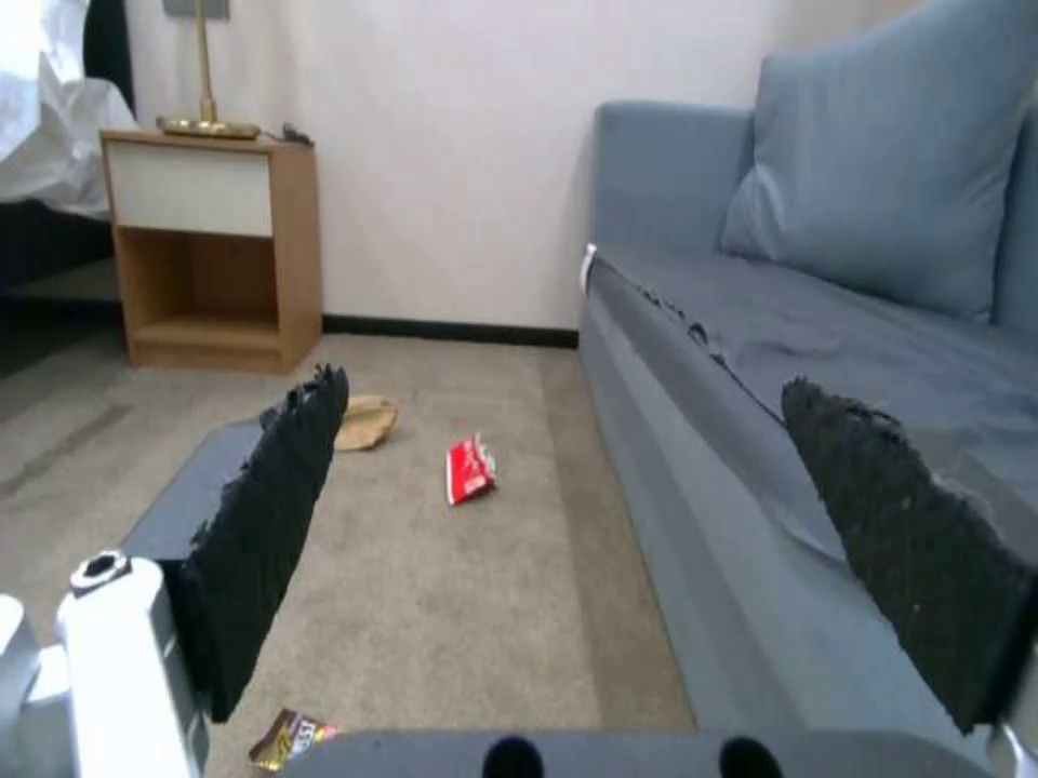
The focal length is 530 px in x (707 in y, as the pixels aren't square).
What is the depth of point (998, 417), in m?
0.52
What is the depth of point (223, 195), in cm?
125.6
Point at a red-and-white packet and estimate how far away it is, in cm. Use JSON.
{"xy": [469, 470], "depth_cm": 101.6}
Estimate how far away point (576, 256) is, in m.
1.66
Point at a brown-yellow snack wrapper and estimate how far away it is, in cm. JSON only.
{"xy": [287, 739], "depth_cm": 55.1}
